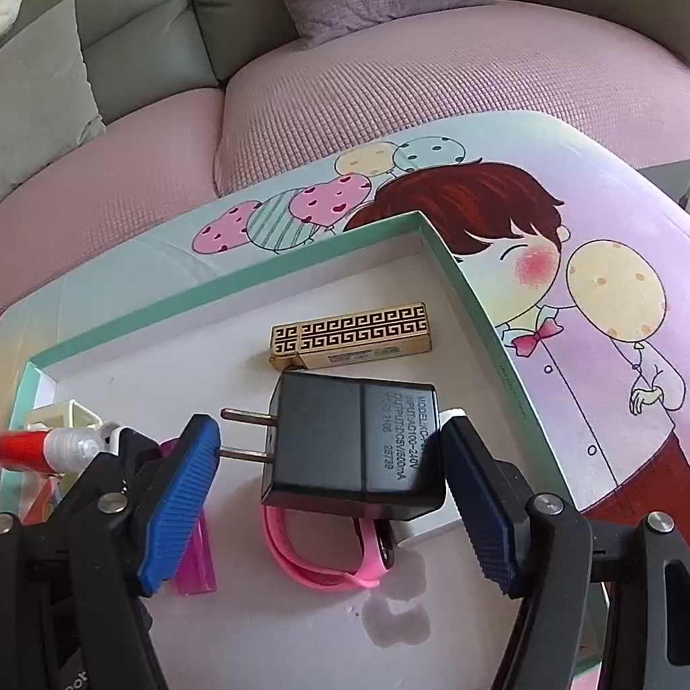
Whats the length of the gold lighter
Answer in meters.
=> 0.080
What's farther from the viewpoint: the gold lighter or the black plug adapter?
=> gold lighter
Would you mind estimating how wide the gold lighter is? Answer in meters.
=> 0.025
